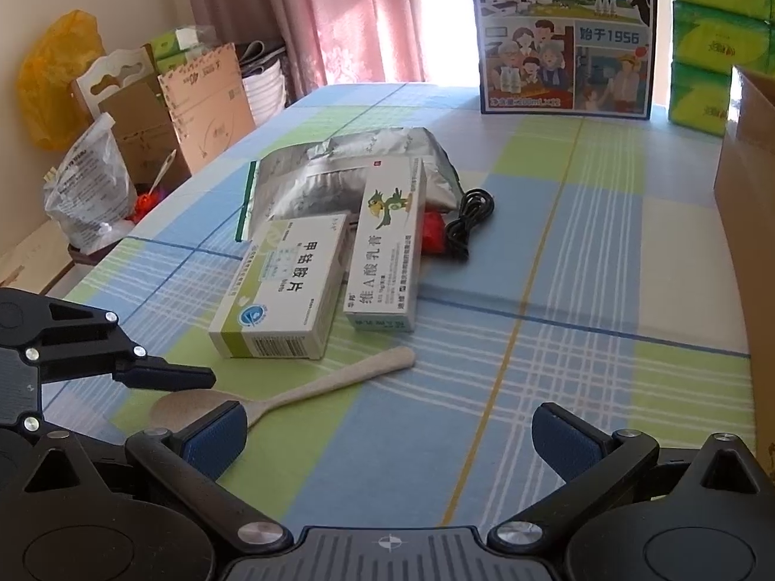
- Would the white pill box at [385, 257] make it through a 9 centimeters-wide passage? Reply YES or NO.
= YES
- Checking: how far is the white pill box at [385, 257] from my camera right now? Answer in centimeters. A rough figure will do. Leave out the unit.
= 27
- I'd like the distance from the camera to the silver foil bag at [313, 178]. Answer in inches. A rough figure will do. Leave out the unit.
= 14
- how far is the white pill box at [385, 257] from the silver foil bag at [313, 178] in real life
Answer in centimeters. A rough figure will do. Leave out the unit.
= 12
